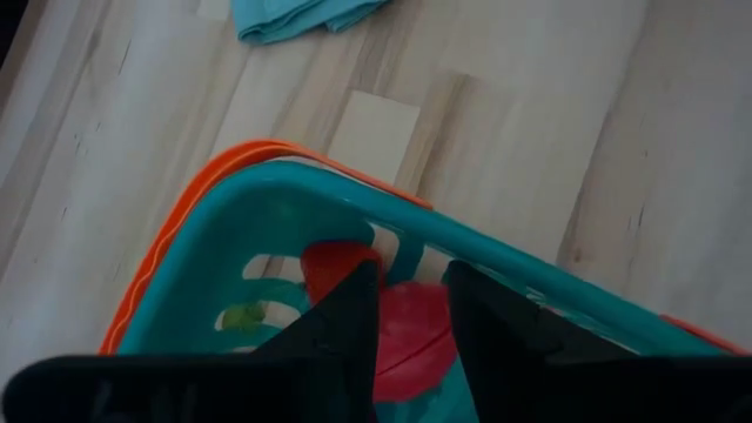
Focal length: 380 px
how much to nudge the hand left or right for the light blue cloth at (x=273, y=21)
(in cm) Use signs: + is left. 7.3
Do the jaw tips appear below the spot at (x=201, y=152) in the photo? yes
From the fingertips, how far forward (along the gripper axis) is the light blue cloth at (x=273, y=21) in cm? 15.2
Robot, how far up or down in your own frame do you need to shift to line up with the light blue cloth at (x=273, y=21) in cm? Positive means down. -8.6
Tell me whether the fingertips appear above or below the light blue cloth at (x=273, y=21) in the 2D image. below
